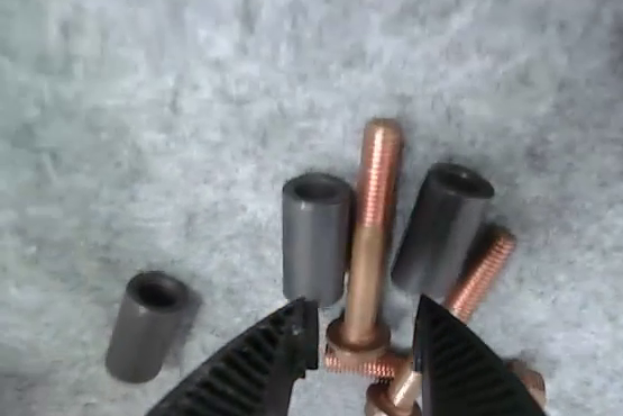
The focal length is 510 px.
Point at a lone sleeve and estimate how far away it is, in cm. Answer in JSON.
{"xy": [147, 325], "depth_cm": 14.4}
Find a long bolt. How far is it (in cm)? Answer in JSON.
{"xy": [370, 220], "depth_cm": 13.4}
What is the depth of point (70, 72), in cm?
11.9
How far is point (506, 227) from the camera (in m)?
0.143
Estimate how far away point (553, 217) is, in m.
0.141
